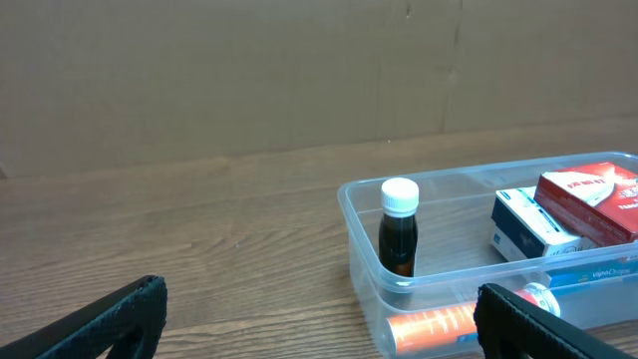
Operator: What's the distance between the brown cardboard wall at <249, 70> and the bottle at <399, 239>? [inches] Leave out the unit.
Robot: 16.1
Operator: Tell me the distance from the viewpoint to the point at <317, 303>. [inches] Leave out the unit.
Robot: 12.0
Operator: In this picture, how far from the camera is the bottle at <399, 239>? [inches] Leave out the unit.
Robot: 10.3
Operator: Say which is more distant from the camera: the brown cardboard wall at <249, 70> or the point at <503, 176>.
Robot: brown cardboard wall at <249, 70>
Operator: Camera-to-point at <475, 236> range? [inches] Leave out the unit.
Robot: 14.7
